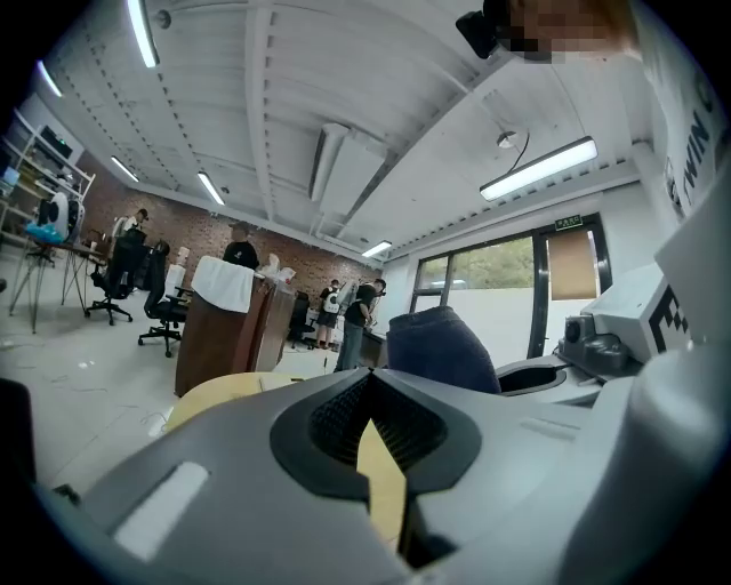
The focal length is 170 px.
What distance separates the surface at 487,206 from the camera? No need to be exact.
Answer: 2.1 metres
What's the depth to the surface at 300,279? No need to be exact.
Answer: 4.2 metres
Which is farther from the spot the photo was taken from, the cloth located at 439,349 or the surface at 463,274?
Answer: The surface at 463,274
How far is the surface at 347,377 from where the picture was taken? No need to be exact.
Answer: 0.1 metres
